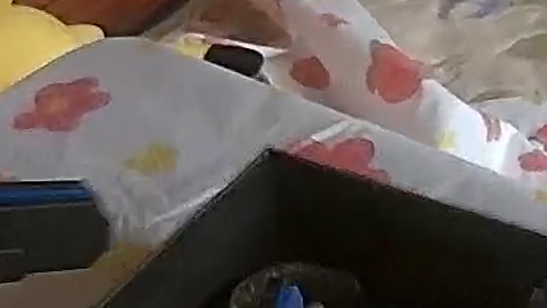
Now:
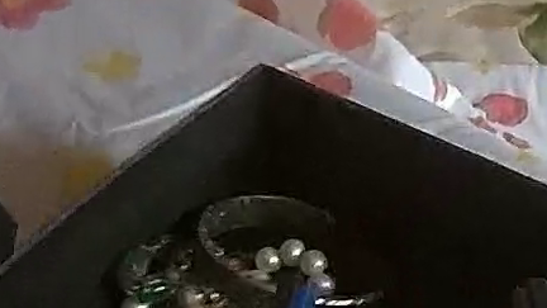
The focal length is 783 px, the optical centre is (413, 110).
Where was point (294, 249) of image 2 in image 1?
out of view
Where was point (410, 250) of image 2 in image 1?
[425, 304]
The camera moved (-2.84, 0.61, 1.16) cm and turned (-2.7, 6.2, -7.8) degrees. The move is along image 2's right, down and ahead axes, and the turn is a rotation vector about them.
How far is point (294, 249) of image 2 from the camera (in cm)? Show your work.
Match in image 1: out of view, so can't triangulate
Depth by eye ≈ 22.1 cm
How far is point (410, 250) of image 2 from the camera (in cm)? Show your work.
Match in image 1: (425, 304)
Lens distortion: small
With the camera's turn undone = (425, 304) rotated by (2.7, -6.2, 7.8) degrees = (317, 260)
Parallax in x = 317 − 410 = -93 px
Pixels from centre = 317 − 413 = -96 px
Depth = (focal length × move right − pixels from centre × move ahead) / parallax = (783 × (-2.84) − (-96) × 1.16) / (-93) = (-2223.72 − (-111.36)) / (-93) = -2112.36 / (-93) = 22.7 cm
